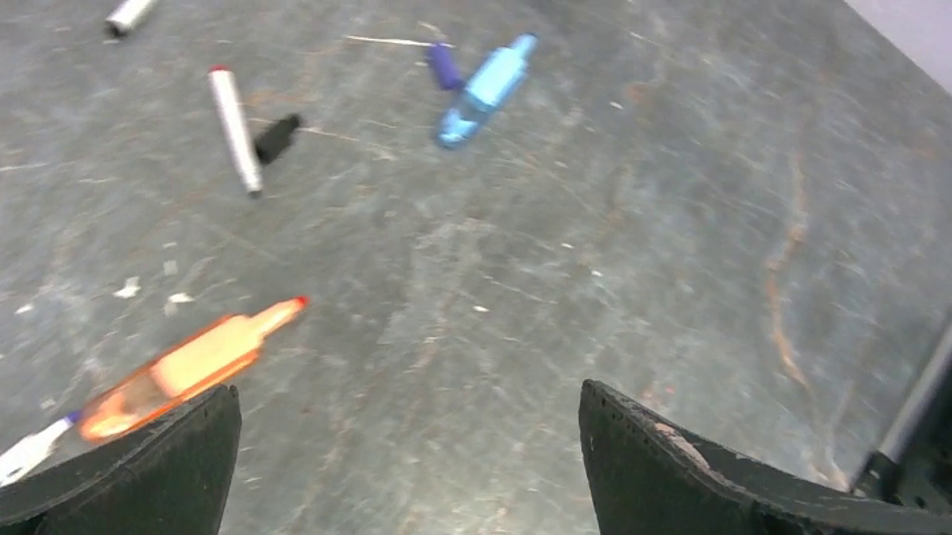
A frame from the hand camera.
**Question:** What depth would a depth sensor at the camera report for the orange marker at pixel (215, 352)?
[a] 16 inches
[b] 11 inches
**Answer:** b

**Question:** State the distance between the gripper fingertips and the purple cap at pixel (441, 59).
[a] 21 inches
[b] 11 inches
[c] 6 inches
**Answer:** b

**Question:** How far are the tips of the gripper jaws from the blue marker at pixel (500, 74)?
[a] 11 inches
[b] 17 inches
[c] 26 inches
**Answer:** a

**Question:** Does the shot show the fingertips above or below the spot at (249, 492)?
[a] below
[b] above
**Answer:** b

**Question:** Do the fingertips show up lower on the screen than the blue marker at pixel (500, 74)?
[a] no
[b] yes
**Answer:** b

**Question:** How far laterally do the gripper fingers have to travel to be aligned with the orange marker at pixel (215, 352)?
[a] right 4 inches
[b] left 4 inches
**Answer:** b

